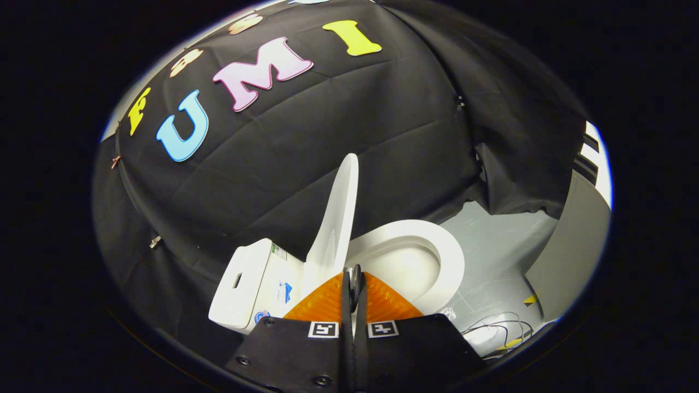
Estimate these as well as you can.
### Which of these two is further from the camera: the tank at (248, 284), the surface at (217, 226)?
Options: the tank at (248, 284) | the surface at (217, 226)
the surface at (217, 226)

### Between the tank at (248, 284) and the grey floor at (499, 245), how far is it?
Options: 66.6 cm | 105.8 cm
105.8 cm

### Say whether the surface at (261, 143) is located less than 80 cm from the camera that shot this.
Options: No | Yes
Yes

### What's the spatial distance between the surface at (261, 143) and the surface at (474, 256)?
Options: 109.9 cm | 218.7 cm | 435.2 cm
109.9 cm

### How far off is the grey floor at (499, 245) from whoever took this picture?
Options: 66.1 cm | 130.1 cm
66.1 cm

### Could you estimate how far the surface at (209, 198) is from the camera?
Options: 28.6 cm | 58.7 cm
58.7 cm

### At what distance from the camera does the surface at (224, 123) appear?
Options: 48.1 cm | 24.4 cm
48.1 cm

